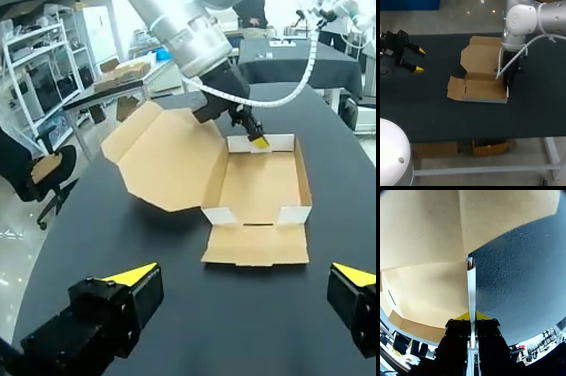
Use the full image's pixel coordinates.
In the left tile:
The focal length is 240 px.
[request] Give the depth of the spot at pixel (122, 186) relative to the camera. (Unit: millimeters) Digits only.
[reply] 516
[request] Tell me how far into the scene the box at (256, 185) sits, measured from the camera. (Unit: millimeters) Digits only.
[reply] 404
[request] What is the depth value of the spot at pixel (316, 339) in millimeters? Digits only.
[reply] 196
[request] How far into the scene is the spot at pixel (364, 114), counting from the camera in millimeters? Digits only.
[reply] 1339
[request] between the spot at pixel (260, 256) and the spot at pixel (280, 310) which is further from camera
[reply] spot at pixel (260, 256)
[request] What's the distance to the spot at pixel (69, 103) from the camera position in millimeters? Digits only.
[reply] 1582
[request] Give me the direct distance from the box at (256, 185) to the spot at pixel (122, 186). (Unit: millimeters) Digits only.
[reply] 294
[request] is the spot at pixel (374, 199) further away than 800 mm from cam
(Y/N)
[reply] N
